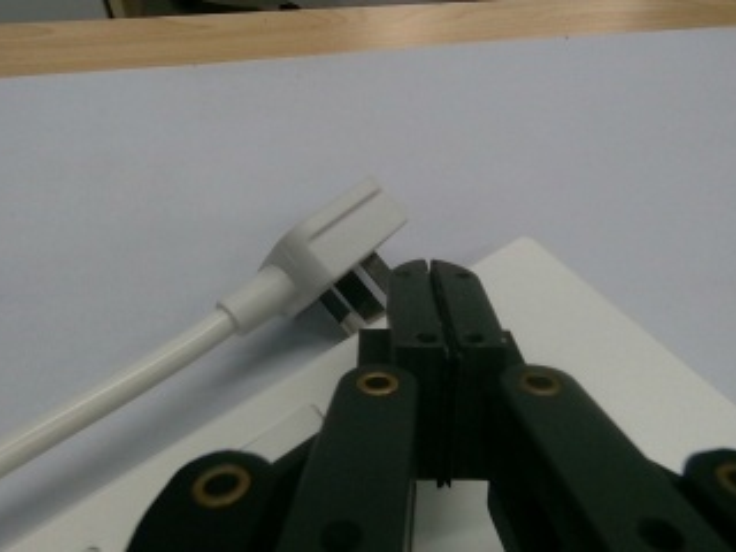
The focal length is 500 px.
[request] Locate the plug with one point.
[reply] (336, 244)
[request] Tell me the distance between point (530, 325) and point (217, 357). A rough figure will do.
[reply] Roughly 84 millimetres.
